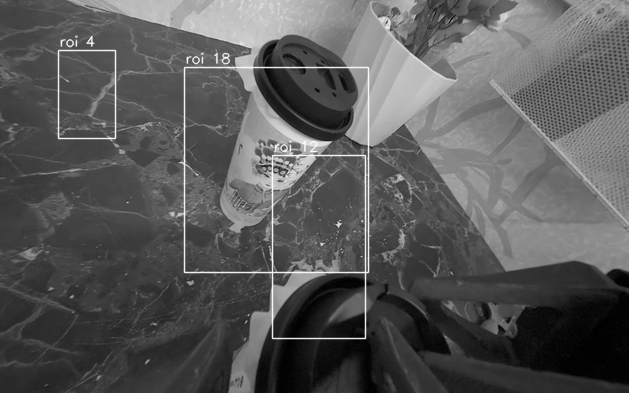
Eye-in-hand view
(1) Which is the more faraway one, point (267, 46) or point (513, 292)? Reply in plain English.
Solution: Out of point (267, 46) and point (513, 292), the one further from the camera is point (267, 46).
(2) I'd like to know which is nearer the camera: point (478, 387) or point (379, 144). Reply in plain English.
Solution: Measured from the camera, the closer of point (478, 387) and point (379, 144) is point (478, 387).
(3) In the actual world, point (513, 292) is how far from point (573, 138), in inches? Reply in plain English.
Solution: Measured point to point, point (513, 292) and point (573, 138) are 20.2in apart.
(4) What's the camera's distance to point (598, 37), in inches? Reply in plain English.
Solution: Relative to the camera, point (598, 37) sits at a depth of 17.6in.
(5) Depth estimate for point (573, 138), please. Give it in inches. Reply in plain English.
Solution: From the look of it, point (573, 138) is 18.1in from the camera.
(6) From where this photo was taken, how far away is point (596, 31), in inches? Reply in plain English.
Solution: Relative to the camera, point (596, 31) sits at a depth of 17.6in.
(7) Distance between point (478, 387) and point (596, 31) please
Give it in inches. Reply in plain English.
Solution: Measured point to point, point (478, 387) and point (596, 31) are 25.1in apart.
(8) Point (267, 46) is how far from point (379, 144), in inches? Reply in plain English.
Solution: A straight line from point (379, 144) to point (267, 46) would be 17.5in long.
